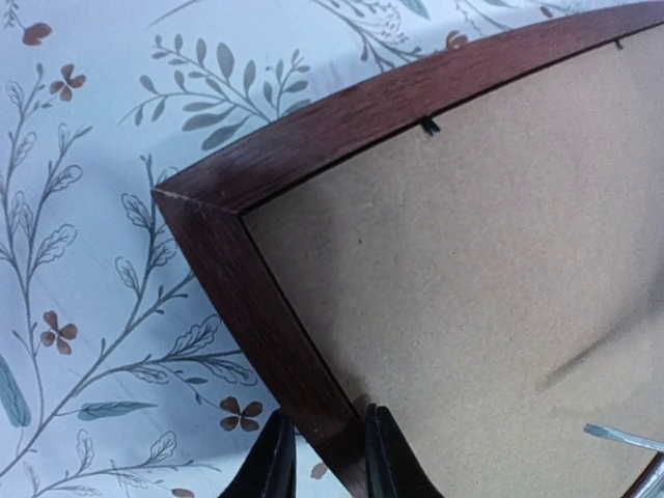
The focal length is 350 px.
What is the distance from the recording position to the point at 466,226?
10.0cm

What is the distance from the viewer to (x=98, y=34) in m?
0.08

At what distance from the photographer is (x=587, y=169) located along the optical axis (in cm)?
11.0

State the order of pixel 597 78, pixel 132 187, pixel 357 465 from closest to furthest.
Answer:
pixel 357 465 → pixel 132 187 → pixel 597 78

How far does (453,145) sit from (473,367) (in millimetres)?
71

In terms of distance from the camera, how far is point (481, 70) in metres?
0.09

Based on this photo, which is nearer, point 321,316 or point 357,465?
point 357,465

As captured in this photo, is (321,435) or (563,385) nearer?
(321,435)

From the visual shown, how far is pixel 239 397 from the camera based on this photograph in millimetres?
98

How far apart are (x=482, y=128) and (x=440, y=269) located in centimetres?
4.6

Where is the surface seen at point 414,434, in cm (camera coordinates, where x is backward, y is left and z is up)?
(-10.3, -2.8, -6.3)

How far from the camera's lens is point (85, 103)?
8.1cm

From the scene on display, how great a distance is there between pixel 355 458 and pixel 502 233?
0.08 meters

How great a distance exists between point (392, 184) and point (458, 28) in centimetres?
6.8

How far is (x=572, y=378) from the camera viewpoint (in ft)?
0.39

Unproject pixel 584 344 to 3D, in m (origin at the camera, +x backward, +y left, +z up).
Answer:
(-0.118, -0.108, -0.042)

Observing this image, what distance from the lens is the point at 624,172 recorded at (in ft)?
0.38

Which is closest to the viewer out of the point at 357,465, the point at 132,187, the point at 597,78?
the point at 357,465

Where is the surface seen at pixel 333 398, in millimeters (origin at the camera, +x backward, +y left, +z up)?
(-87, -1, -41)

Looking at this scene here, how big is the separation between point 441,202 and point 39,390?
0.14m

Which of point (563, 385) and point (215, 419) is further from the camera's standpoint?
point (563, 385)

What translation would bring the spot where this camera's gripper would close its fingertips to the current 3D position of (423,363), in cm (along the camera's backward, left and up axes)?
(-0.7, -2.8, 1.6)

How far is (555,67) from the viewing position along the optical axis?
103 millimetres

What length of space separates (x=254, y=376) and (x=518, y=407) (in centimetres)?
9.8

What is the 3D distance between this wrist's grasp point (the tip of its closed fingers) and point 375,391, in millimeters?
16

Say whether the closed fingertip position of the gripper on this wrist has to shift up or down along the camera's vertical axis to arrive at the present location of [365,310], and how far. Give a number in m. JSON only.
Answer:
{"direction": "up", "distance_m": 0.034}

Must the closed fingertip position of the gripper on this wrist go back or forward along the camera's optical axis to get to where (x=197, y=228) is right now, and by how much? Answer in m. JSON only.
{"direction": "back", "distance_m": 0.017}
